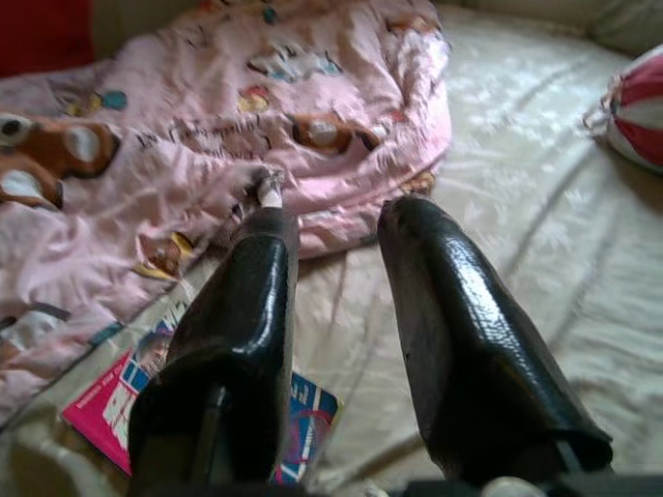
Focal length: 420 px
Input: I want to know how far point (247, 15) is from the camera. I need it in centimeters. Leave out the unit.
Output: 105.4
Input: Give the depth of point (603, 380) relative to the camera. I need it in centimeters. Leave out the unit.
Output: 44.9
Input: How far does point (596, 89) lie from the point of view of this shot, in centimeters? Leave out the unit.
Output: 93.7
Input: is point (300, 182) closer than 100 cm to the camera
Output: yes
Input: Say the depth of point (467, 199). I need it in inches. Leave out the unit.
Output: 25.3
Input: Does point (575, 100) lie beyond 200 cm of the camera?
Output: no
